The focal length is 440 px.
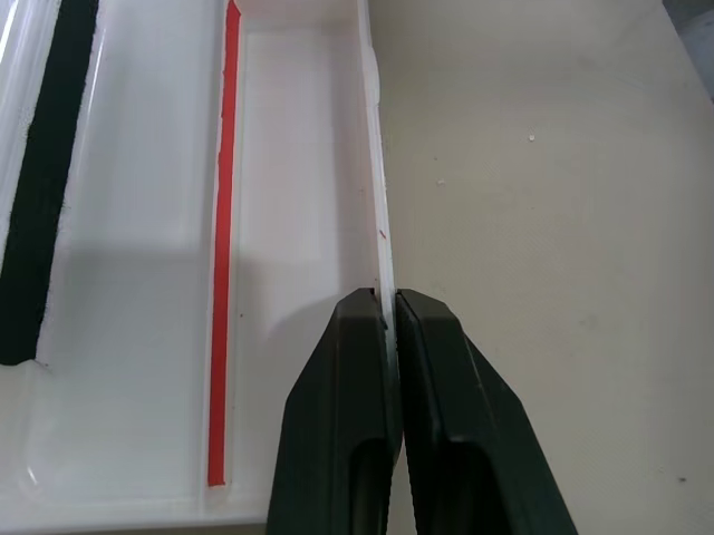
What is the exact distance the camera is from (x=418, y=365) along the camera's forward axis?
0.070 meters

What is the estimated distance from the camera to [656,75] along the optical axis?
14.1cm

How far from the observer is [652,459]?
0.098 metres

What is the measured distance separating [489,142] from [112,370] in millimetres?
120

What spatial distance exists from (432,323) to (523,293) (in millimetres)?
49

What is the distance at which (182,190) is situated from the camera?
0.400 ft

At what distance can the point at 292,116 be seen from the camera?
0.437 ft

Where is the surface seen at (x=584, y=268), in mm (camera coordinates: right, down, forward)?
(61, 0, 118)

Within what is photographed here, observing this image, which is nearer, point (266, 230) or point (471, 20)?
point (266, 230)

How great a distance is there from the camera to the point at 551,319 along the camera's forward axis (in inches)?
4.42

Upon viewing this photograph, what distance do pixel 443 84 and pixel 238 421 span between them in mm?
115

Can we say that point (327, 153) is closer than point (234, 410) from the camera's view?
No

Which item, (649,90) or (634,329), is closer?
(634,329)

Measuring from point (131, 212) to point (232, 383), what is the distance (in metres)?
0.055

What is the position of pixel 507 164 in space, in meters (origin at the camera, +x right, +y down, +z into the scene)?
(0.045, -0.031, 0.131)

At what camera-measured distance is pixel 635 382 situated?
10.6cm

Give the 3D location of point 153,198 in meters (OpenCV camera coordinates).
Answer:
(-0.055, -0.019, 0.120)

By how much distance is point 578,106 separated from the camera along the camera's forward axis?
0.138m

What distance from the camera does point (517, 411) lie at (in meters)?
0.064

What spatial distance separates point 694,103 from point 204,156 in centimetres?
15.1

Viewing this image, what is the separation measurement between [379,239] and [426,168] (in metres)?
0.029
